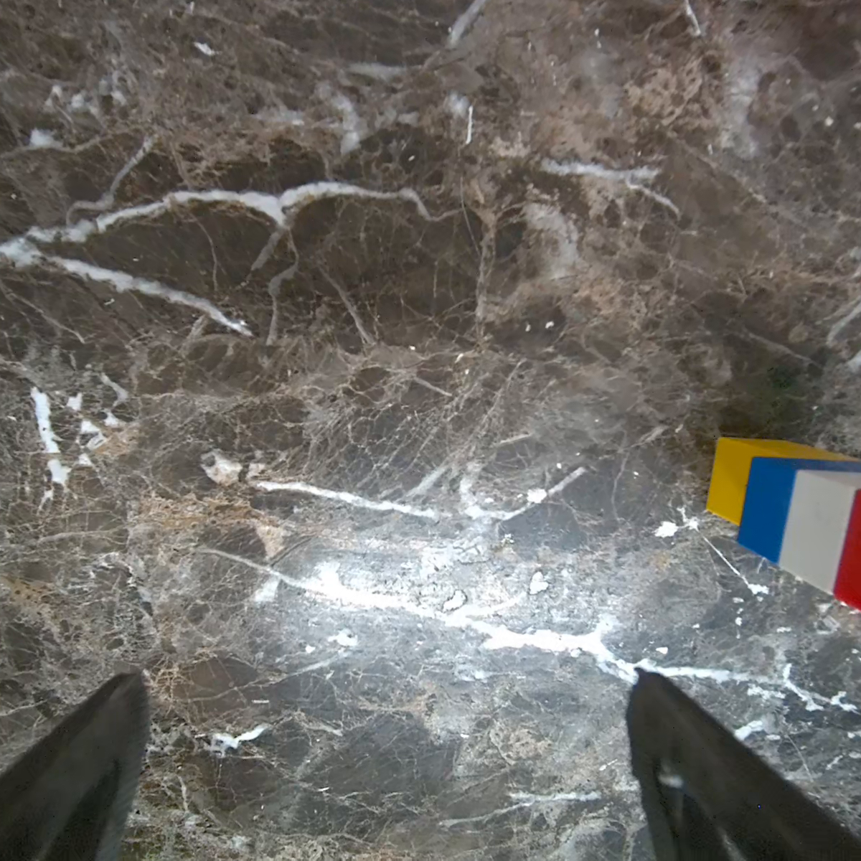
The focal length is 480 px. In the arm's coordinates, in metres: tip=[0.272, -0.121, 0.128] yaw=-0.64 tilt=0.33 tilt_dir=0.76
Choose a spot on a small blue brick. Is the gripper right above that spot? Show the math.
Small blue brick: at (772, 471)
Spot straight below the gripper: (371, 513)
Gap right in the image ≈ 0.138 m
Gap up in the image ≈ 0.027 m
Image right, in the arm's axes = (cos(yaw), sin(yaw)) = (cos(-0.64), sin(-0.64)) = (0.802, -0.597)
Image up, in the arm's axes = (-sin(yaw), cos(yaw)) = (0.597, 0.802)
Move = gap right · image right + gap up · image up = 0.138 · (0.802, -0.597) + 0.027 · (0.597, 0.802) = (0.127, -0.061) m
New position = tip + move = (0.272, -0.121) + (0.127, -0.061) = (0.399, -0.182) m
Length of the move = √(0.127² + (-0.061)²) = 0.141 m
Lined up (within 0.02 m)? 0.141 ≥ 0.02, so no
